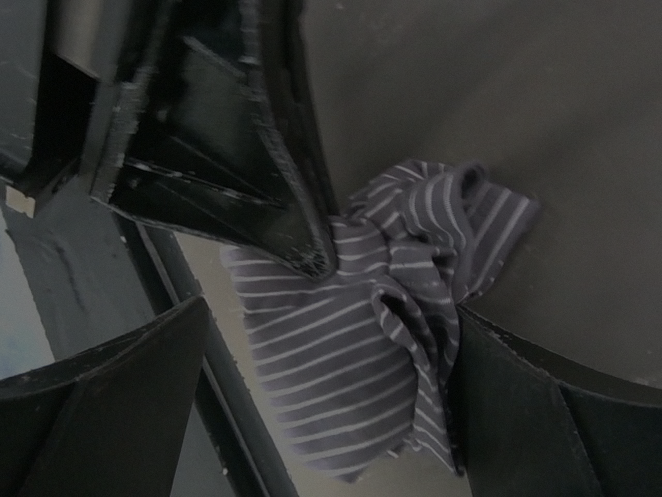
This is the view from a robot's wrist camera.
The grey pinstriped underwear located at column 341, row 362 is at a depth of 0.138 m.
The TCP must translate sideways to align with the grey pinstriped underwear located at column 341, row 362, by 0.007 m right.
